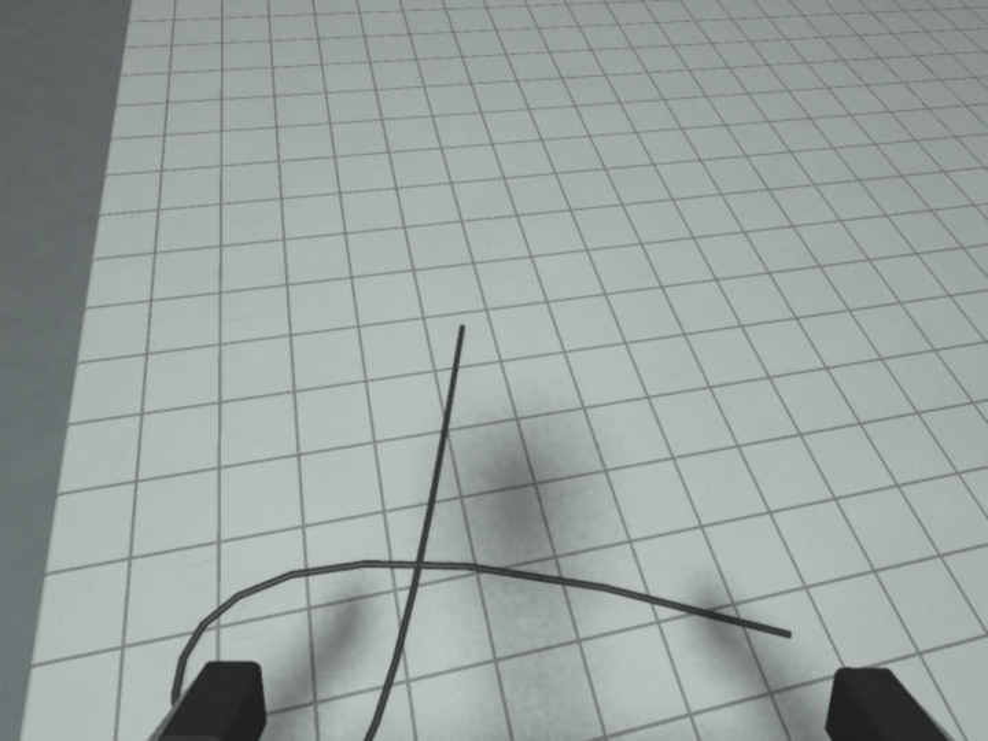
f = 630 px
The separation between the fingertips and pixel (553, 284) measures twenty-four centimetres.
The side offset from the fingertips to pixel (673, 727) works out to five centimetres right.
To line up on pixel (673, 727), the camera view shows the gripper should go down.
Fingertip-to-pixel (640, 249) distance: twenty-eight centimetres.
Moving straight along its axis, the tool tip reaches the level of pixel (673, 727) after eight centimetres.
